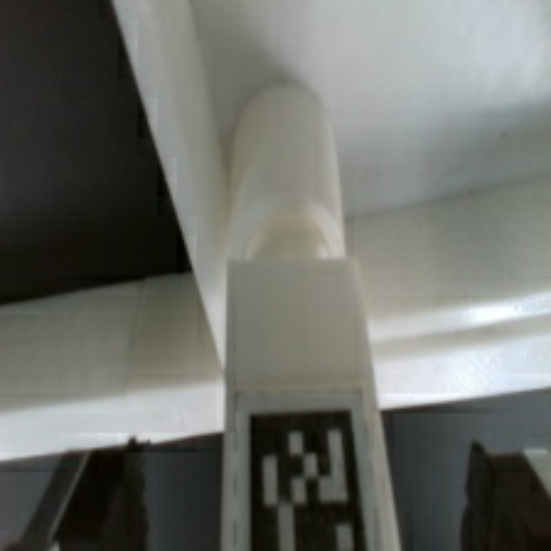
<question>How far from the camera would you say the surface at <296, 153> is in m?</question>
<answer>It's 0.10 m away.</answer>
<question>please estimate depth for the surface at <380, 28>
Measure in m.</question>
<answer>It's 0.11 m away.</answer>
<question>Tell which is farther away: the surface at <202, 25> or the surface at <503, 495>.</question>
<answer>That would be the surface at <202, 25>.</answer>
<question>Of the surface at <439, 306> and the surface at <20, 242>, which sits deeper in the scene?</question>
<answer>The surface at <20, 242> is farther.</answer>
<question>What distance is there between the surface at <202, 25> and the surface at <380, 28> in m?</question>
<answer>Somewhere around 0.05 m.</answer>
